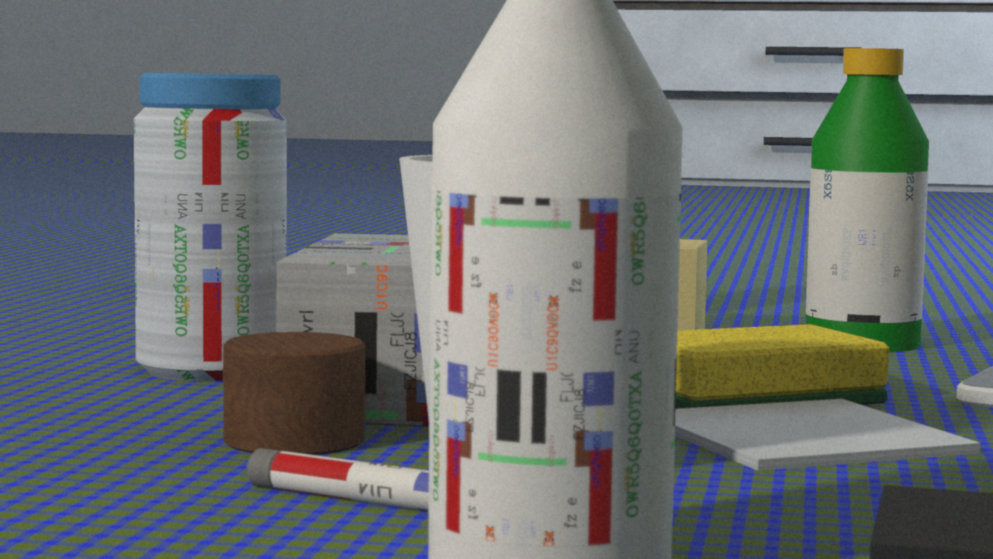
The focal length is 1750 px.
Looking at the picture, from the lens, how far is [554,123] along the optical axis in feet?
1.426

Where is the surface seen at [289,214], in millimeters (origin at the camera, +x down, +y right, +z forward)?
(-63, -202, 1705)

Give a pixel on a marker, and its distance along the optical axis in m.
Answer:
(340,478), 0.549 m

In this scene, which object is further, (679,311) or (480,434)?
(679,311)

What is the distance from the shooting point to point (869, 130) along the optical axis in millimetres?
868

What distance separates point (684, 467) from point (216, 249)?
0.815 feet

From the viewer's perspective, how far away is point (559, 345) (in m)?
0.440

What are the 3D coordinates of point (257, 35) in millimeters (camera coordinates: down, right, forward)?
(-536, -525, 3842)

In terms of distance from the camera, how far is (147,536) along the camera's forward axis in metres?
0.507

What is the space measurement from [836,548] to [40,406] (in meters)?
0.344

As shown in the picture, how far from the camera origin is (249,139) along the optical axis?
2.476 feet

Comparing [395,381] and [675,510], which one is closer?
[675,510]

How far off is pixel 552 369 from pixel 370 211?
133.7cm

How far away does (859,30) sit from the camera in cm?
219.2

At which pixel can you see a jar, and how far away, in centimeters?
(206, 217), 75.1 centimeters

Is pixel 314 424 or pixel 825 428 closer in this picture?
pixel 314 424

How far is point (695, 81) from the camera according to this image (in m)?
2.235

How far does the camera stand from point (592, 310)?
440mm

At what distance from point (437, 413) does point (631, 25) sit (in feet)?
5.989
